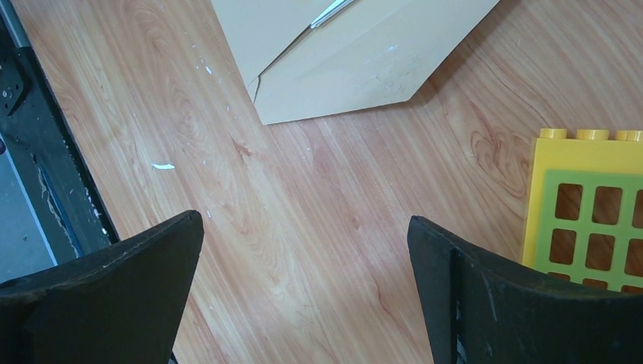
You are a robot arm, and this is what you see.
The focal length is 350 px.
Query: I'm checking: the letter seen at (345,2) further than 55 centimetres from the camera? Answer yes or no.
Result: No
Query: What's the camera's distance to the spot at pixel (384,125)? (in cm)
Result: 23.2
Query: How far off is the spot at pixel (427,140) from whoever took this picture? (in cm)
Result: 22.1
